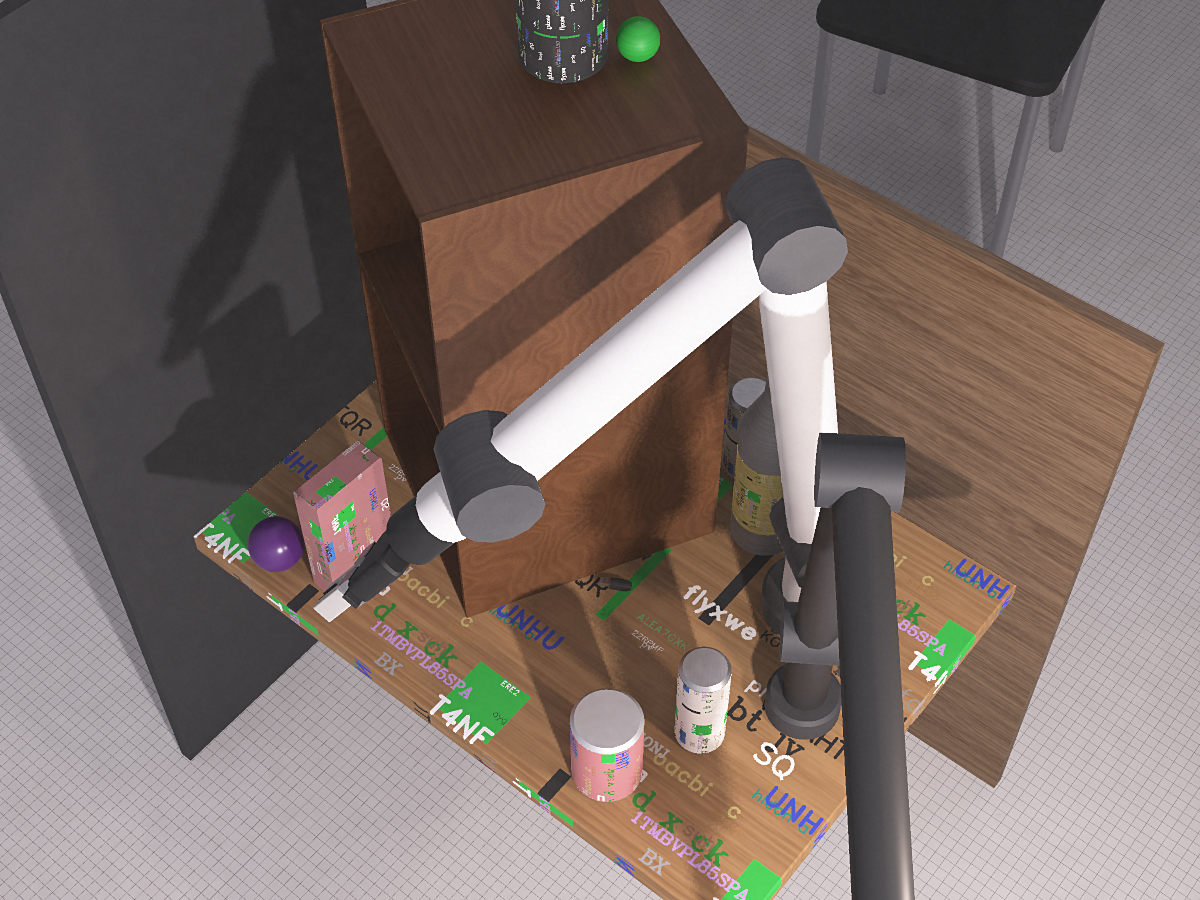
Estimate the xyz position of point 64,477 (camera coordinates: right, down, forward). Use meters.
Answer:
(-0.920, 0.047, 3.026)

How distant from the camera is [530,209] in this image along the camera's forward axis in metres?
1.507

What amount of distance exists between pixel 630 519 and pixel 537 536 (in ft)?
0.367

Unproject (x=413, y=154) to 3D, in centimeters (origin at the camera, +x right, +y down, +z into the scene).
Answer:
(-16.1, -25.5, 152.0)

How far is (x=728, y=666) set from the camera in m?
1.754

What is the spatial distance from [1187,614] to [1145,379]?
1062 millimetres

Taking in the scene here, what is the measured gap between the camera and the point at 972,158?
3513 millimetres

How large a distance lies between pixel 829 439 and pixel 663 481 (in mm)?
526

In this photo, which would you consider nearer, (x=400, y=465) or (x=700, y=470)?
(x=700, y=470)

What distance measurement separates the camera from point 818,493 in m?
1.382

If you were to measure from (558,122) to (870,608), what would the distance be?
0.515 meters

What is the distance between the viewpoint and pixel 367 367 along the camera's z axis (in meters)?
2.520

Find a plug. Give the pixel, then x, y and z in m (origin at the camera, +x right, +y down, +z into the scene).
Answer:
(616, 583), at (0.018, 0.149, 1.960)

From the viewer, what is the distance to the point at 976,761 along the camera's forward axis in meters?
2.642

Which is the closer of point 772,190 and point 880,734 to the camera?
point 880,734

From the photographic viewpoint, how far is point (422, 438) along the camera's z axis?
6.873 feet

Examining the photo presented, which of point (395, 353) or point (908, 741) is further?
point (908, 741)

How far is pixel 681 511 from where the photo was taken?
195.8 cm

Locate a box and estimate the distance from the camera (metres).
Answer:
[342,511], 1.865 metres
